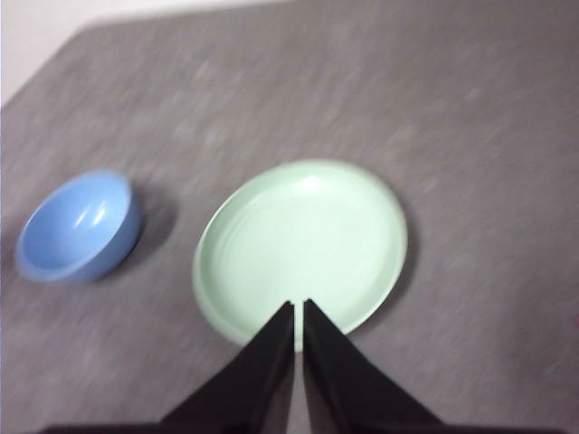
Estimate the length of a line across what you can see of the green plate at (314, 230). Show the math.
True span ~ 20.2 cm
Edge pixels: (195, 293), (403, 216)
Span in pixels = sqrt((403 - 195)**2 + (293 - 216)**2) = 222 px
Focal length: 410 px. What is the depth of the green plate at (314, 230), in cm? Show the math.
Distance = focal length * true span / span in pixels = 410 * 20.2 / 222 = 37.3 cm
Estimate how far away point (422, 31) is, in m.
0.545
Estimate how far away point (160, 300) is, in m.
0.414
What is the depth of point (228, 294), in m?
0.388
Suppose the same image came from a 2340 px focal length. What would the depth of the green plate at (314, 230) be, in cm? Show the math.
Distance = focal length * true span / span in pixels = 2340 * 20.2 / 222 = 212.9 cm
